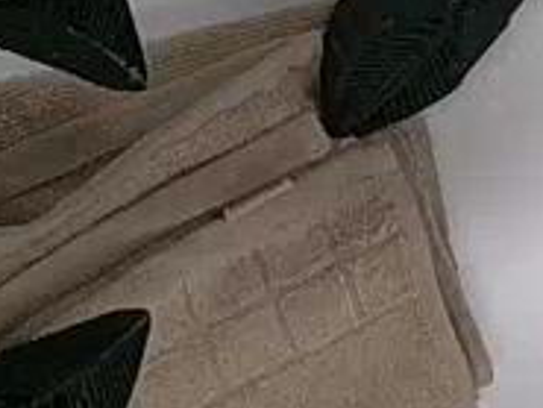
[INFO] point (157, 300) depth value: 25 cm.
[INFO] point (359, 159) depth value: 25 cm.
[INFO] point (136, 121) depth value: 25 cm.
